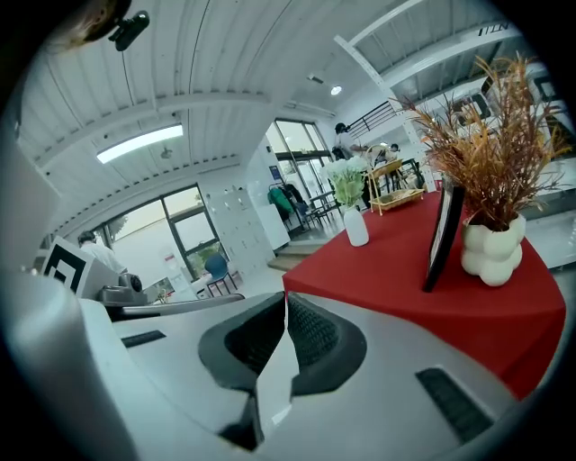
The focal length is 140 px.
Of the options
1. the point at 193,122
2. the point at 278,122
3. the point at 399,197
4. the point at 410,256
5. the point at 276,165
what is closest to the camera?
the point at 410,256

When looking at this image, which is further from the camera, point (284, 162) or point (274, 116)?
point (284, 162)

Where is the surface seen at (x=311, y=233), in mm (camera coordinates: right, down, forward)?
(525, 139, 3127)

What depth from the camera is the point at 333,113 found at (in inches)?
209.56

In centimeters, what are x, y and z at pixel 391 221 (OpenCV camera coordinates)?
(39.2, -2.2, 45.6)

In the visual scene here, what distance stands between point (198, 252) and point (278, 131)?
4732mm

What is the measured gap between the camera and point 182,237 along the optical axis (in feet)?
8.629

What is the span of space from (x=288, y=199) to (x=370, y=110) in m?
5.185

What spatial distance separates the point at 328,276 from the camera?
1.041 ft

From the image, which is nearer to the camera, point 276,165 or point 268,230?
point 268,230

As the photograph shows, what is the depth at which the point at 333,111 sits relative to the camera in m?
5.295

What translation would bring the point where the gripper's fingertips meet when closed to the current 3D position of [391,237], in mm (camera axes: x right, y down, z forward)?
(306, -25, 241)

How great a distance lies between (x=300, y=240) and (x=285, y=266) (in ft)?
2.660

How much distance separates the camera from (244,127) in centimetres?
225.6

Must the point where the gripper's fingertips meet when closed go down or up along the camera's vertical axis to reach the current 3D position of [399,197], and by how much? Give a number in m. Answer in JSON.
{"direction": "up", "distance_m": 0.215}

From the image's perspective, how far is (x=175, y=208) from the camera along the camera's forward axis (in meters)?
2.593

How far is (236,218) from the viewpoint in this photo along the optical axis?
2.710 metres

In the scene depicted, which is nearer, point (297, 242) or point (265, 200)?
point (297, 242)

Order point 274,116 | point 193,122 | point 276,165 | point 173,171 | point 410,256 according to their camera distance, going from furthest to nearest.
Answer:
point 276,165, point 173,171, point 274,116, point 193,122, point 410,256

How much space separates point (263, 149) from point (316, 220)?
8.745 ft

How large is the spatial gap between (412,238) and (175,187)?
3792 mm

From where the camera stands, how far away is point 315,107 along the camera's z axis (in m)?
4.746

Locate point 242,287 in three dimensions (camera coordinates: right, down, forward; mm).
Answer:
(-857, 1107, 2333)

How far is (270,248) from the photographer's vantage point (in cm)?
303.9

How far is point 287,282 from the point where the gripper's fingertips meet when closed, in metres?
0.332

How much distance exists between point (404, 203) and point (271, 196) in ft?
10.421

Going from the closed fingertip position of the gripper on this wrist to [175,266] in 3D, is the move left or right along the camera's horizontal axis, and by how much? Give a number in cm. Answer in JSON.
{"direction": "left", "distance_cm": 210.5}
